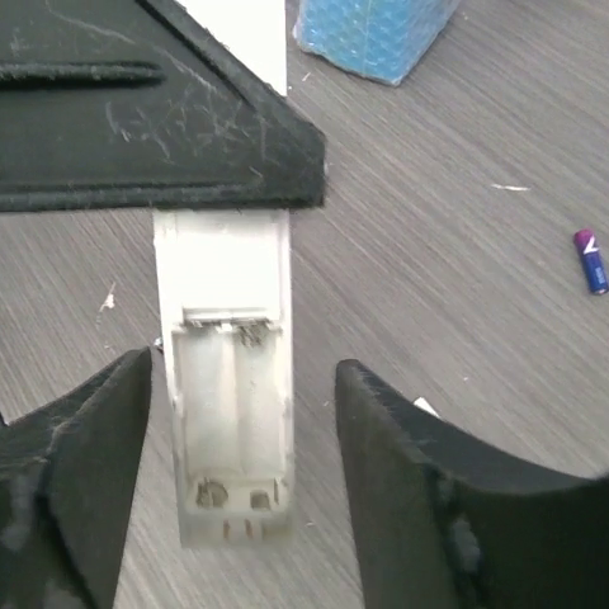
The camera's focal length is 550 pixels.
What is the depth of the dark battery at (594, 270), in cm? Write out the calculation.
Actual size ≈ 4.4 cm
Endpoints: (581, 229), (602, 293)
Size in pixels = √((602 − 581)² + (293 − 229)²) = 67 px
Depth = focal length × actual size ÷ size in pixels = 550 × 4.4 ÷ 67 = 36.1 cm
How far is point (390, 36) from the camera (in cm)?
40.1
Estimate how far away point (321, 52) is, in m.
0.447
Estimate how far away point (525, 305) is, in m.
0.345
